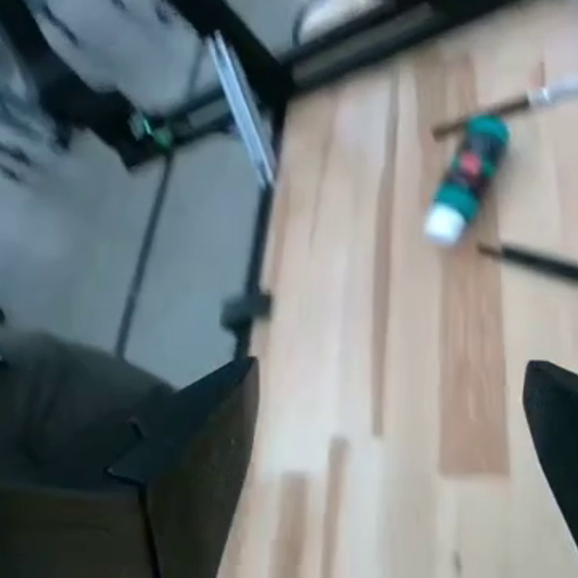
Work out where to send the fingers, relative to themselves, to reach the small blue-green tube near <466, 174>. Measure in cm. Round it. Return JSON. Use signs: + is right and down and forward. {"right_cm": 8, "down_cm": 0, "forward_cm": 30}
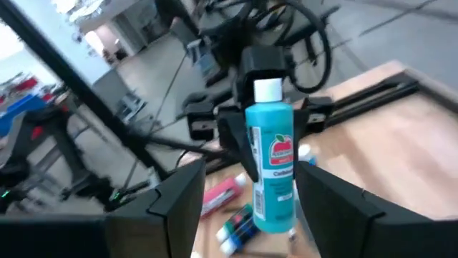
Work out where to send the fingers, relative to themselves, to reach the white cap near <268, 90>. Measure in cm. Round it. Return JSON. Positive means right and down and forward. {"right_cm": 3, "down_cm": -1, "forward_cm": 14}
